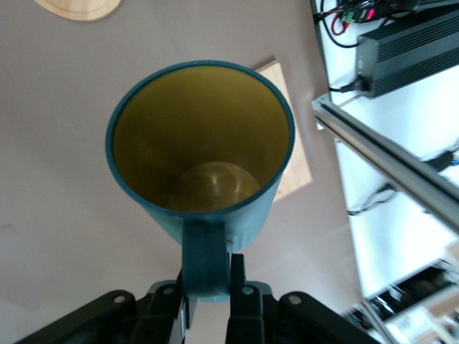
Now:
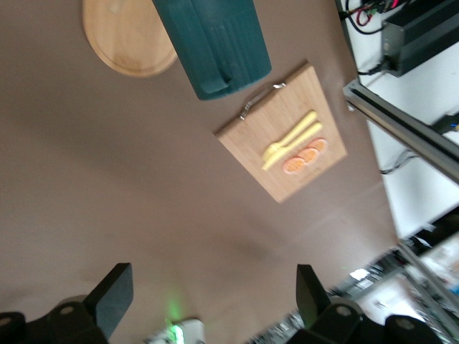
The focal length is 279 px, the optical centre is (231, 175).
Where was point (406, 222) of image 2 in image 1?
[371, 278]
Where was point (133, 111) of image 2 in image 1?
[57, 64]
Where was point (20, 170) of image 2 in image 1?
out of view
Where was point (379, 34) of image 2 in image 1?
[354, 49]
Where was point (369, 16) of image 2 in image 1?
[345, 25]
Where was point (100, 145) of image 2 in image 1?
[6, 99]
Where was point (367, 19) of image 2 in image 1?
[342, 29]
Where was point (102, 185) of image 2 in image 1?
[6, 154]
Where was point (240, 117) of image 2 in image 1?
hidden
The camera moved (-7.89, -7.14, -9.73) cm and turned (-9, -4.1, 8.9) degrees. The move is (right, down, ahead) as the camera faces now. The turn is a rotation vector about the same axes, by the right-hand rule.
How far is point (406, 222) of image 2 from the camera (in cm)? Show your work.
In image 1: (371, 278)
Lens distortion: small
Without the rotation = (371, 278) rotated by (9, 4.1, -8.9) degrees = (402, 210)
Parallax in y = 210 - 222 = -12 px
Pixels from centre = 210 - 175 = 35 px
Depth = (focal length * move down - pixels from centre * move ahead) / parallax = (279 * (-7.14) - 35 * (-9.73)) / (-12) = (-1992.06 - (-340.55)) / (-12) = -1651.51 / (-12) = 137.6 cm
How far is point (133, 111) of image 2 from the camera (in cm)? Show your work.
In image 1: (57, 64)
Lens distortion: small
Without the rotation = (57, 64) rotated by (9, 4.1, -8.9) degrees = (54, 45)
Parallax in x = 54 - 133 = -79 px
Pixels from centre = 54 - 231 = -177 px
Depth = (focal length * move right - pixels from centre * move ahead) / parallax = (279 * (-7.89) - (-177) * (-9.73)) / (-79) = (-2201.31 - 1722.21) / (-79) = -3923.52 / (-79) = 49.7 cm
